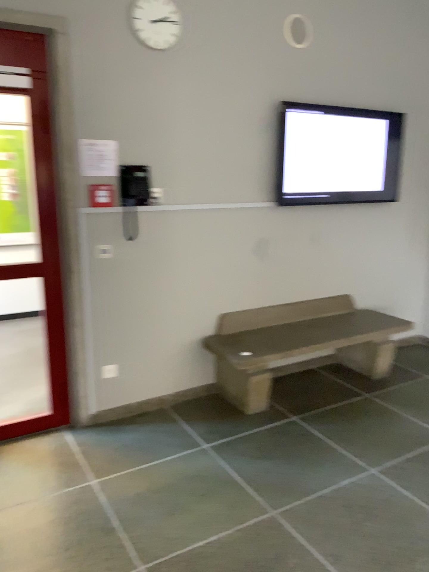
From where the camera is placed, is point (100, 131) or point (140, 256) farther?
point (140, 256)

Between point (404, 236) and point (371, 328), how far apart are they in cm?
100

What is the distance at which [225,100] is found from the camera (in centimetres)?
327

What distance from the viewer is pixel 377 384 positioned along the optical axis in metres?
3.74

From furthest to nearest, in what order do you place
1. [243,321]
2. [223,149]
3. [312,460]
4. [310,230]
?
[310,230], [243,321], [223,149], [312,460]

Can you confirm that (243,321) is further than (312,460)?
Yes

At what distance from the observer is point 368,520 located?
2279 mm

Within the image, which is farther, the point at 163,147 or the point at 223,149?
the point at 223,149

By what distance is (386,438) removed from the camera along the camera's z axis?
299 centimetres

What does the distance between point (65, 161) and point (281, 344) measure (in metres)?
1.89

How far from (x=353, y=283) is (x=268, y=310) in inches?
37.1

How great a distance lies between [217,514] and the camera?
2316 millimetres

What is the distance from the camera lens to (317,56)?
3.58 m

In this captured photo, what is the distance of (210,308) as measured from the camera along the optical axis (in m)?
3.55

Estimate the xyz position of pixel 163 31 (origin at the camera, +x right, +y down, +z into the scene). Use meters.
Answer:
(-0.30, -1.50, 2.88)

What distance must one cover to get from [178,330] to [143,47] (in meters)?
1.87

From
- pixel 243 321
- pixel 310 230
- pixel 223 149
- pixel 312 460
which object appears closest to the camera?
pixel 312 460

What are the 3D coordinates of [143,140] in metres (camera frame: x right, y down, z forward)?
(-0.45, -0.89, 3.05)

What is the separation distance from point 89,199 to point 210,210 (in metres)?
0.86

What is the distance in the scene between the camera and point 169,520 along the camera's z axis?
227 centimetres

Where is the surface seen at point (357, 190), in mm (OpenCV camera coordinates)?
(1169, -729, 3883)

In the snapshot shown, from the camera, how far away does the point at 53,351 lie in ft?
9.86

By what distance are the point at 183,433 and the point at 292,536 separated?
1037 mm
